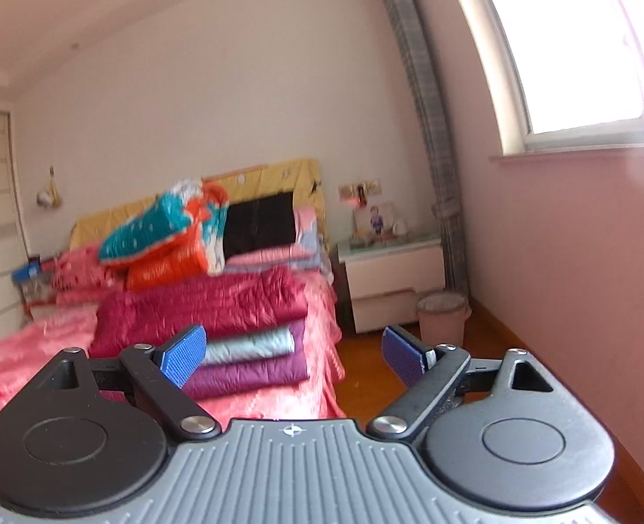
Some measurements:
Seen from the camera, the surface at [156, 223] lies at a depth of 1.3 m.
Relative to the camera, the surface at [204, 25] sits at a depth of 1.7 m.
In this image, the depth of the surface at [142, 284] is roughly 1.5 m.
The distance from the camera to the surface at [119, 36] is 1.7 m.
